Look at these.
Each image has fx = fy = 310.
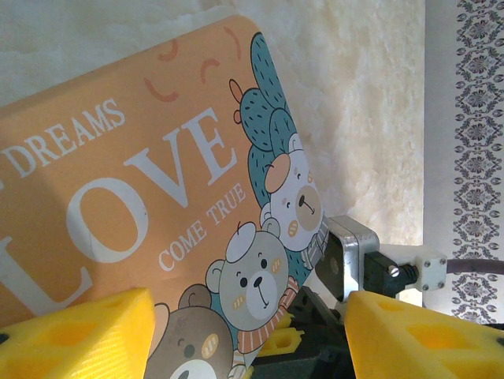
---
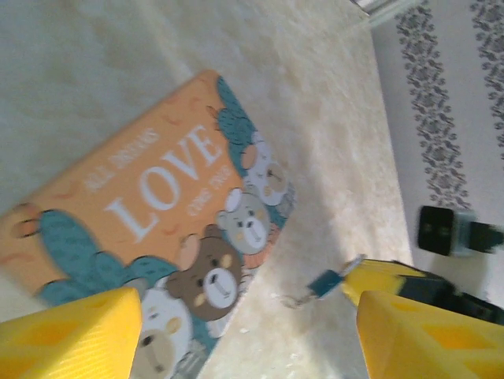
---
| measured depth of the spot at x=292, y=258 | 36.5 cm. |
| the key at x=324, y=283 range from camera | 23.9 cm. |
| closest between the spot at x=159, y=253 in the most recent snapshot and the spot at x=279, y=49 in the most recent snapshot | The spot at x=159, y=253 in the most recent snapshot. |
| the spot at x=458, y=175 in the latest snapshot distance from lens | 63.5 cm. |
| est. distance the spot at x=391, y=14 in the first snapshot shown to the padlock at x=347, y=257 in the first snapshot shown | 41.8 cm. |
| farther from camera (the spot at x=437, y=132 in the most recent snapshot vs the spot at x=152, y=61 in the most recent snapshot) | The spot at x=437, y=132 in the most recent snapshot. |
